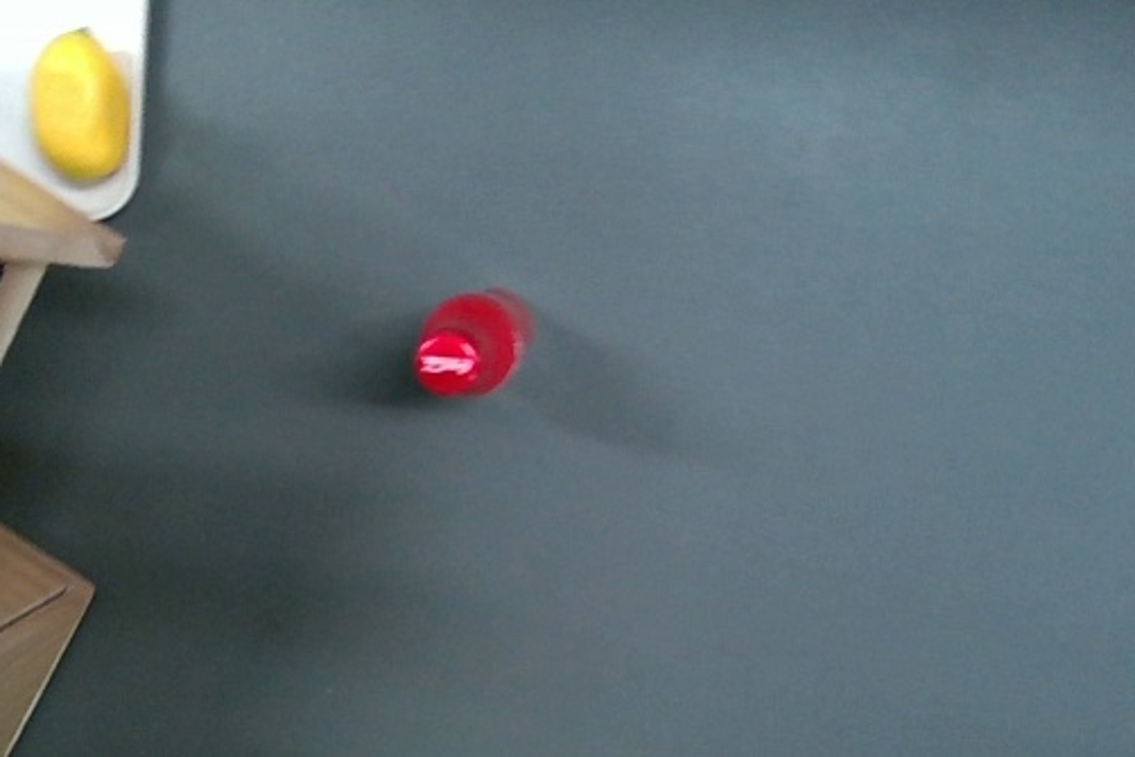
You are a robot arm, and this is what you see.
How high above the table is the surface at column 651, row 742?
around 0.0cm
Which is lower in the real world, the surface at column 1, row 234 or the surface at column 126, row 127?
the surface at column 126, row 127
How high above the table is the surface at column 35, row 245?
around 22.8cm
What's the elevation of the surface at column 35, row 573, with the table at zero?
around 3.0cm
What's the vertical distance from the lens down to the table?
around 56.2cm
